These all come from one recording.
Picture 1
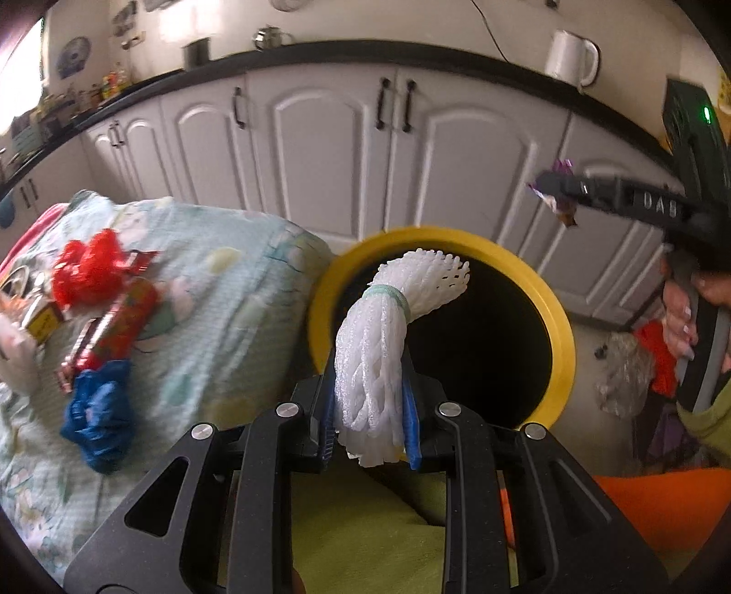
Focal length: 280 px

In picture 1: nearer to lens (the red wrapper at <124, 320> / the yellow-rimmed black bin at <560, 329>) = The red wrapper
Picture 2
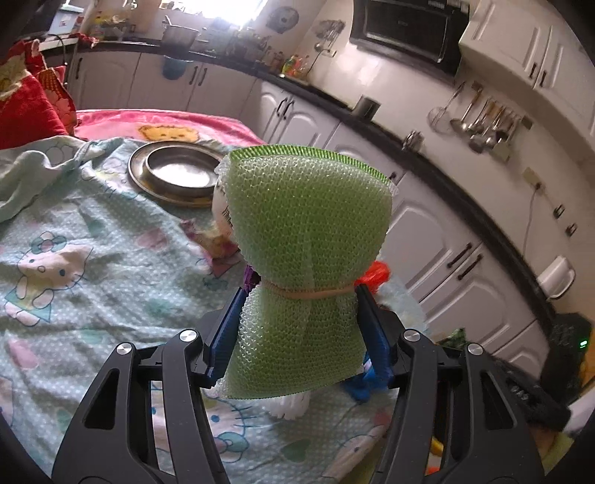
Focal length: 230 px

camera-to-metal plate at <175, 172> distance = 0.321 meters
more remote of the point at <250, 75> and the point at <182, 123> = The point at <250, 75>
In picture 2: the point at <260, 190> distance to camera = 0.087 meters
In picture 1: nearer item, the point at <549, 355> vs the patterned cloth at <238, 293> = The patterned cloth at <238, 293>
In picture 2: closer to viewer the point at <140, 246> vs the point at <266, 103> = The point at <140, 246>
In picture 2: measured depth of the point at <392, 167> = 0.823 meters
